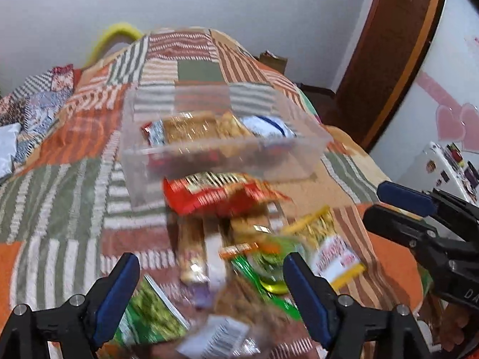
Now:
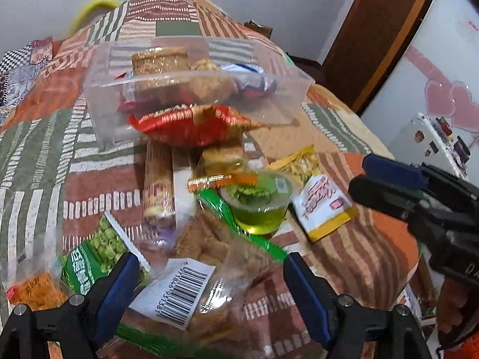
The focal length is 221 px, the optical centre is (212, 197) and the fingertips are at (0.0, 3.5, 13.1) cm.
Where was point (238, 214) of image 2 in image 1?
[264, 279]
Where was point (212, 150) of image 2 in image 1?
[240, 220]
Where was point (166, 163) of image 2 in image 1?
[197, 228]
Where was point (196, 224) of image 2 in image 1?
[231, 288]
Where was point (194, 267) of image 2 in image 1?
[232, 325]
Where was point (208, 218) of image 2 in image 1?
[242, 284]
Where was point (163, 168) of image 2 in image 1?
[195, 233]
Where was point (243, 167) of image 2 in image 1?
[267, 234]
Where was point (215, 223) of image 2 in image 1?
[247, 288]
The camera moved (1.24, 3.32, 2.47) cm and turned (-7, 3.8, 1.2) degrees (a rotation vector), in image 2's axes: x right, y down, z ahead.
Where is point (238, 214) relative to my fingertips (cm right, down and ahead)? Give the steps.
Same point in image 1: (264, 279)
Lens distortion: too large to triangulate
Depth by eye: about 15.5 cm
Right of the camera = (x - centre x) * depth / focal length = (238 - 212) * 15.5 / 221 = 1.8 cm
Down from the camera = (y - centre y) * depth / focal length = (214 - 197) * 15.5 / 221 = 1.2 cm
Offset = (right, down, depth) - fingertips = (1.8, 1.2, 15.5) - (0.0, 3.5, 13.1) = (1.8, -2.3, 2.4) cm
Between the fingers? no
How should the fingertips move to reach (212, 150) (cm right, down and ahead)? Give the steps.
Same point in image 1: (240, 220)
Lens distortion: small
With the camera's turn undone = (240, 220) rotated by (7, -3.8, -1.2) degrees = (225, 192)
Parallax in y = 192 - 150 = 42 px
Pixels from centre = 192 - 197 = -5 px
Depth = (focal length * move down - pixels from centre * move ahead) / parallax = (221 * 3.32 - (-5) * 2.47) / 42 = (733.72 - (-12.35)) / 42 = 746.07 / 42 = 17.8 cm
Right of the camera = (x - centre x) * depth / focal length = (212 - 212) * 17.8 / 221 = 0.0 cm
Down from the camera = (y - centre y) * depth / focal length = (150 - 197) * 17.8 / 221 = -3.8 cm
Offset = (right, down, depth) - fingertips = (0.0, -3.8, 17.8) - (0.0, 3.5, 13.1) = (0.0, -7.3, 4.7) cm
Between the fingers? no
